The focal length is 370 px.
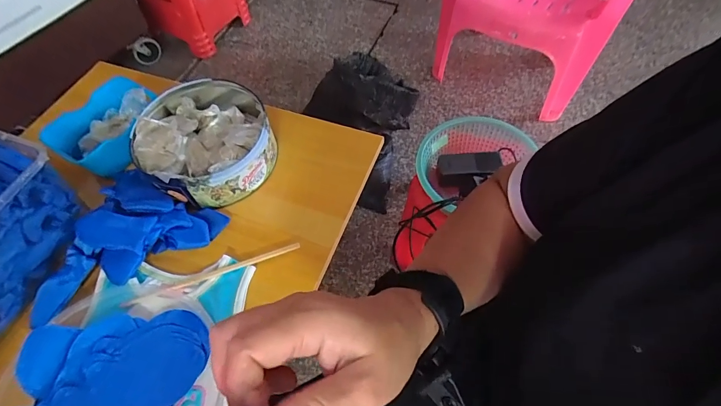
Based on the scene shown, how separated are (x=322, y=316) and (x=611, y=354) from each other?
0.16 meters

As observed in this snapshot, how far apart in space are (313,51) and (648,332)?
1367mm

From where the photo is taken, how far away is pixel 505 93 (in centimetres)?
122.4

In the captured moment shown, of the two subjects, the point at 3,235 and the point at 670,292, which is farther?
the point at 3,235

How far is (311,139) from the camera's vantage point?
1.945 feet

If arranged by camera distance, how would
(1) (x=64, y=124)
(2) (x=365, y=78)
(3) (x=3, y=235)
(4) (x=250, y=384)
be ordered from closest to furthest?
(4) (x=250, y=384)
(3) (x=3, y=235)
(1) (x=64, y=124)
(2) (x=365, y=78)

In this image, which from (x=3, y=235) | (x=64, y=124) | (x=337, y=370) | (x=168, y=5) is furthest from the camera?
(x=168, y=5)

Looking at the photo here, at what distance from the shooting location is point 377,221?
1036mm

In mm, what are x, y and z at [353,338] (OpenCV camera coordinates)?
(-4, 75, 206)

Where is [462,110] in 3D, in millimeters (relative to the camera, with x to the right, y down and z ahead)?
(333, -301, 1216)

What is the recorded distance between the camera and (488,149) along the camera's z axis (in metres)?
0.79

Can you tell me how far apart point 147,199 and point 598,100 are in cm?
132.0

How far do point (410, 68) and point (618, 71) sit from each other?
0.69 meters

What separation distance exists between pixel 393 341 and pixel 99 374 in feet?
1.22

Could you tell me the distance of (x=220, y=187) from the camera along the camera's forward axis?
19.79 inches

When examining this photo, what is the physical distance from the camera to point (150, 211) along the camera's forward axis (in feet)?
1.60

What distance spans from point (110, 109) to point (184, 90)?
0.12m

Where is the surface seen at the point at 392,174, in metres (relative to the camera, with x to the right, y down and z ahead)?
(0.091, -0.082, 1.076)

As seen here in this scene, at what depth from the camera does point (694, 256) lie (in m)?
0.18

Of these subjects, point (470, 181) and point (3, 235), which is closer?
point (3, 235)

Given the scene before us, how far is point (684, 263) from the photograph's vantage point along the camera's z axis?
184 mm

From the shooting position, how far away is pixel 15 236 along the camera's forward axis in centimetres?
42.0

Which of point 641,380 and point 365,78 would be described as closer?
point 641,380
